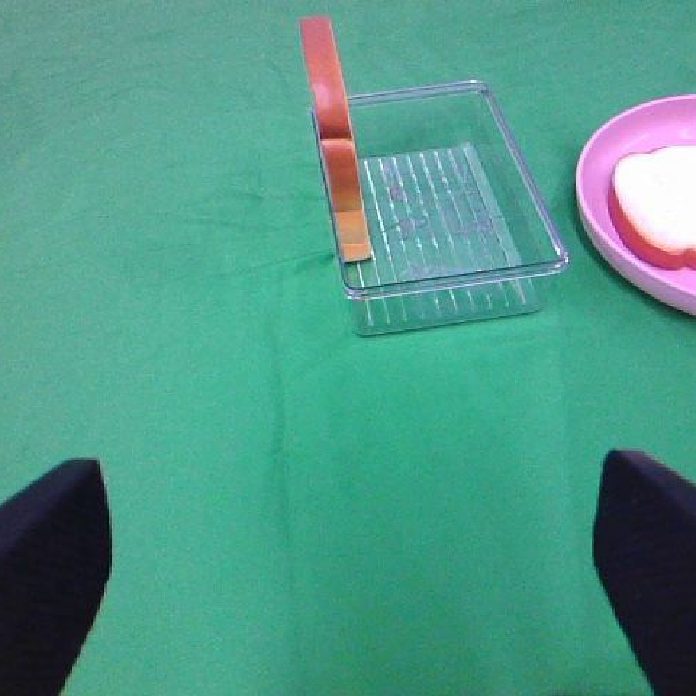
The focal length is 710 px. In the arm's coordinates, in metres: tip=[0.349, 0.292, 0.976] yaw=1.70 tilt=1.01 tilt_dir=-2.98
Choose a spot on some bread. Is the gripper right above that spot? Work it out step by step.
Bread: at (695, 206)
Where the gripper would land: below the picture
Offset right in the picture ≈ 0.218 m
Offset up in the picture ≈ 0.290 m
Picture right, in the arm's axes = (cos(yaw), sin(yaw)) = (cos(1.70), sin(1.70)) = (-0.129, 0.992)
Picture up, in the arm's axes = (-sin(yaw), cos(yaw)) = (-0.992, -0.129)
Move = offset right · picture right + offset up · picture up = 0.218 · (-0.129, 0.992) + 0.290 · (-0.992, -0.129) = (-0.316, 0.179) m
Target = tip + move = (0.349, 0.292) + (-0.316, 0.179) = (0.033, 0.471) m
Distance to move = √((-0.316)² + 0.179²) = 0.363 m
Lined up (within 0.02 m)? 0.363 ≥ 0.02, so no
